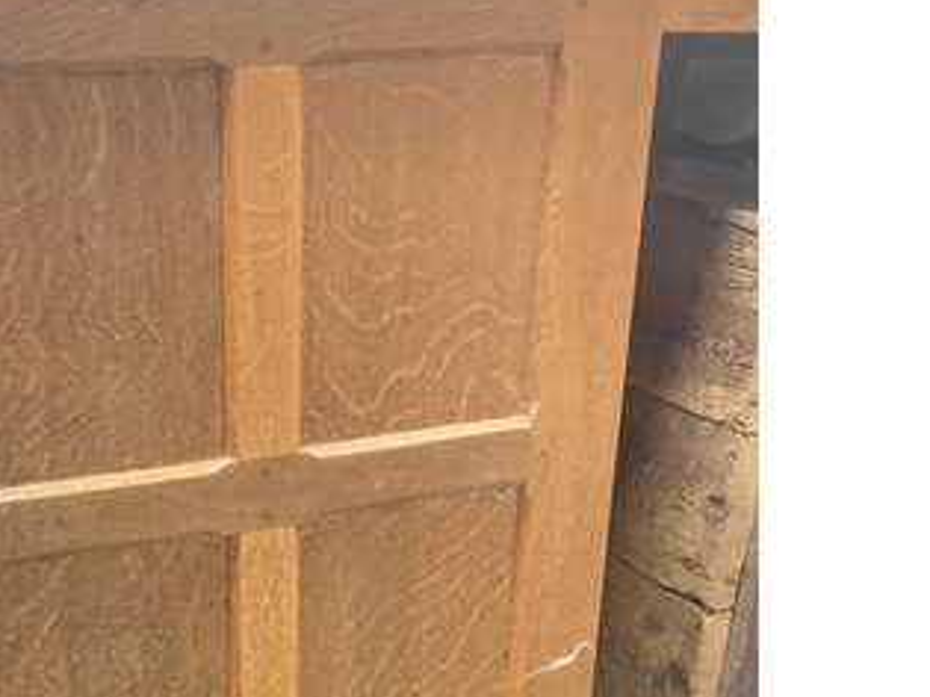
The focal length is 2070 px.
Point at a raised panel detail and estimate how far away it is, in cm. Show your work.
Location: (81, 270)
Edges: (75, 72), (84, 474)
Span in pixels = sqrt((84 - 75)^2 + (474 - 72)^2) = 402 px
True span: about 25.6 cm
Distance = focal length * true span / span in pixels = 2070 * 25.6 / 402 = 131.8 cm
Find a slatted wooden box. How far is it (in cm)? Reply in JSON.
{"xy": [686, 538], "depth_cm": 174.3}
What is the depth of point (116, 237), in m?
1.315
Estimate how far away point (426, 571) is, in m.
1.480
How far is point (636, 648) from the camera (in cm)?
183.1
